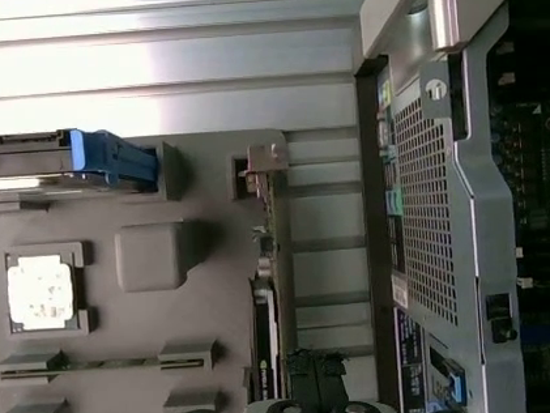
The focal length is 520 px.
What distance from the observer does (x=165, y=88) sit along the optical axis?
0.372 meters

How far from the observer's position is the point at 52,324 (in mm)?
350

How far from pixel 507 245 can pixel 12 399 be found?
13.61 inches

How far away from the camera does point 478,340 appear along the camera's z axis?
0.670 feet

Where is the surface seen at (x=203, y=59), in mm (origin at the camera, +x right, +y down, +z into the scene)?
(-51, -105, 371)

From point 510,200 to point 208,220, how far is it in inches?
8.52

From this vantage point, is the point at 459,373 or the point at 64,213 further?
the point at 64,213

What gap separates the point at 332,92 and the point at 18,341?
0.284m

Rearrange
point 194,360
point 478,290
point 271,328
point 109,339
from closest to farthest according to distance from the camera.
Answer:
point 478,290 → point 271,328 → point 194,360 → point 109,339

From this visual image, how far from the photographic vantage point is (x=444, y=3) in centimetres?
20.8

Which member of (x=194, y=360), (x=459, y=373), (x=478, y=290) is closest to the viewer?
(x=478, y=290)

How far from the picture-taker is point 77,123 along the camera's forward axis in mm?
373

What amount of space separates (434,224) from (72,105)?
26.7 centimetres

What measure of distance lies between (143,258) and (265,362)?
10.6cm

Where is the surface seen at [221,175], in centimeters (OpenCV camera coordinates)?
(-3.8, -2.1, 36.6)

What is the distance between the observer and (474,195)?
20.3cm

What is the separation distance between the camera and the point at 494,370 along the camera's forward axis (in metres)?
0.202

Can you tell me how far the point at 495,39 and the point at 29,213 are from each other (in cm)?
31.3

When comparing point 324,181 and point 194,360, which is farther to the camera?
point 324,181

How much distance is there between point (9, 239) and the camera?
363 millimetres

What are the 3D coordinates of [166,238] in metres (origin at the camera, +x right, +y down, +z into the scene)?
(-0.047, 0.014, 0.225)

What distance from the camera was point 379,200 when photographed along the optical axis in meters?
0.352

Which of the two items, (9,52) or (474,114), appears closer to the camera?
(474,114)
